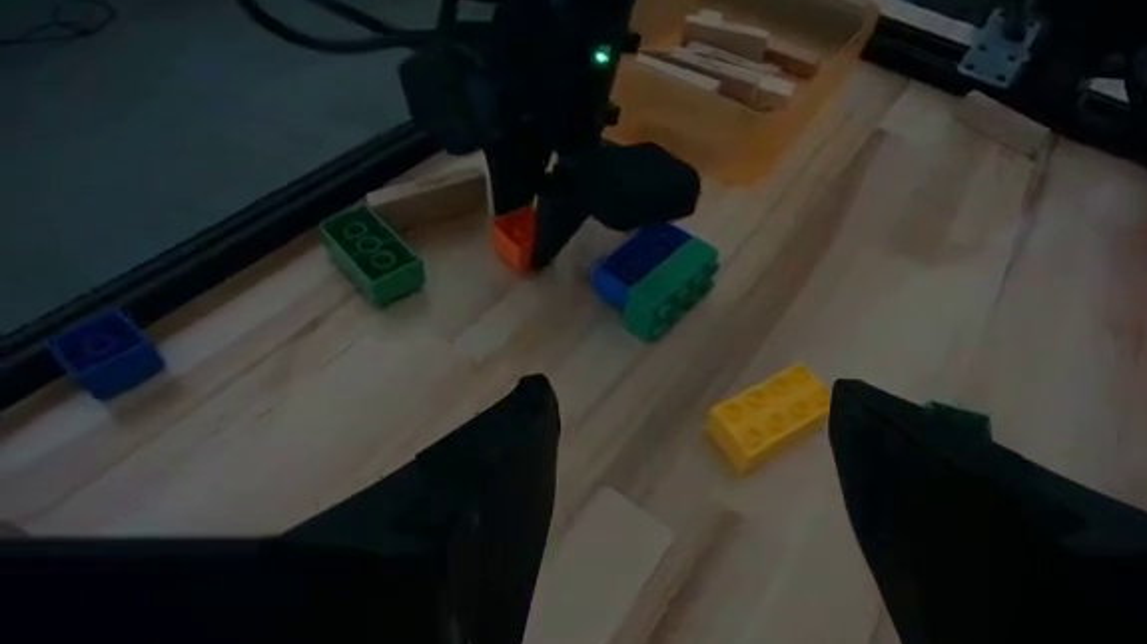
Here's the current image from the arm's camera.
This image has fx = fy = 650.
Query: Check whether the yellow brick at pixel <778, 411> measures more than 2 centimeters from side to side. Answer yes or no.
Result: Yes
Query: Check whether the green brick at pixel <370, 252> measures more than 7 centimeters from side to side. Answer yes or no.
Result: No
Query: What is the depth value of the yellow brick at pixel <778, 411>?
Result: Around 32.8 centimeters
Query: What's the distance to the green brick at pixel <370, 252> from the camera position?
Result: Around 37.1 centimeters
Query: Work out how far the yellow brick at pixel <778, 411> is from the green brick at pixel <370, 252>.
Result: Around 24.5 centimeters
